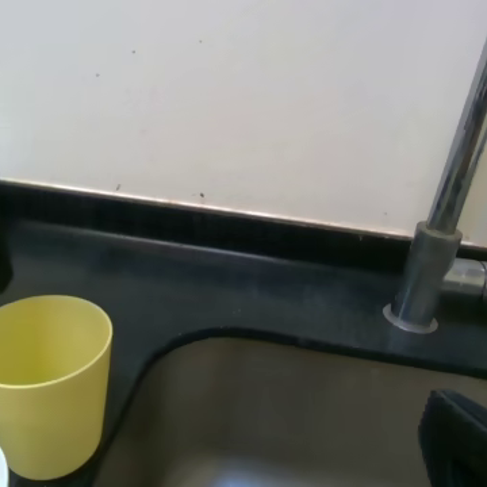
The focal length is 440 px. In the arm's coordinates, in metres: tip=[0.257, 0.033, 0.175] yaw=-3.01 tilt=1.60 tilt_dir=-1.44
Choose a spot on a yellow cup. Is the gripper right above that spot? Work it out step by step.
Yellow cup: at (38, 342)
Spot straight below the gripper: below the picture
Error right in the picture: about -0.104 m
Error up in the picture: about 0.146 m
Picture right, in the arm's axes = (cos(yaw), sin(yaw)) = (cos(-3.01), sin(-3.01)) = (-0.991, -0.131)
Picture up, in the arm's axes = (-sin(yaw), cos(yaw)) = (0.131, -0.991)
Move = error right * picture right + error up * picture up = -0.104 * (-0.991, -0.131) + 0.146 * (0.131, -0.991) = (0.122, -0.131) m
Goal = tip + move = (0.257, 0.033) + (0.122, -0.131) = (0.379, -0.098) m
Length of the move = sqrt(0.122^2 + (-0.131)^2) = 0.179 m
Lined up (within 0.02 m)? 0.179 >= 0.02, so no
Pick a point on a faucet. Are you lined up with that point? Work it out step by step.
Faucet: at (438, 272)
Spot straight below the gripper: below the picture
Error right in the picture: about 0.203 m
Error up in the picture: about 0.268 m
Picture right, in the arm's axes = (cos(yaw), sin(yaw)) = (cos(-3.01), sin(-3.01)) = (-0.991, -0.131)
Picture up, in the arm's axes = (-sin(yaw), cos(yaw)) = (0.131, -0.991)
Move = error right * picture right + error up * picture up = 0.203 * (-0.991, -0.131) + 0.268 * (0.131, -0.991) = (-0.166, -0.292) m
Goal = tip + move = (0.257, 0.033) + (-0.166, -0.292) = (0.091, -0.259) m
Length of the move = sqrt((-0.166)^2 + (-0.292)^2) = 0.336 m
Lined up (within 0.02 m)? 0.336 >= 0.02, so no
